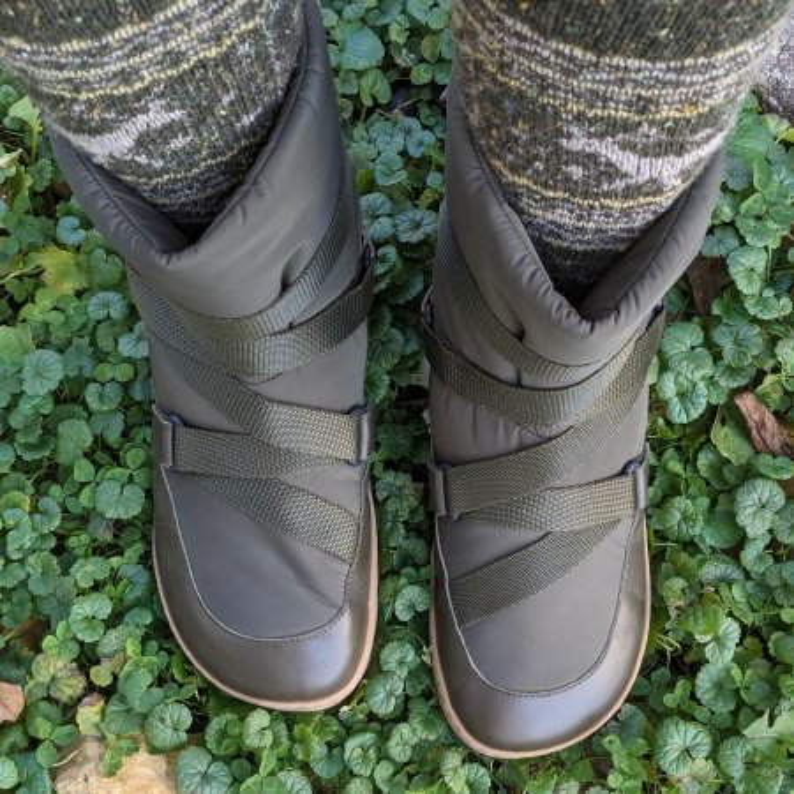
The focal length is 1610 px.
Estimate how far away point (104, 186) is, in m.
0.616
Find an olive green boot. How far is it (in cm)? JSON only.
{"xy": [537, 464], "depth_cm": 69.6}
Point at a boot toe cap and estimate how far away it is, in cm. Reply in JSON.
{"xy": [544, 659], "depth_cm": 71.8}
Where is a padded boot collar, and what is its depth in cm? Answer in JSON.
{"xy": [528, 276], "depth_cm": 60.0}
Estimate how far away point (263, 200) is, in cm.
60.6
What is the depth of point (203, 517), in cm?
74.6
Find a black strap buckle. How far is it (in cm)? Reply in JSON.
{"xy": [639, 479], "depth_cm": 73.4}
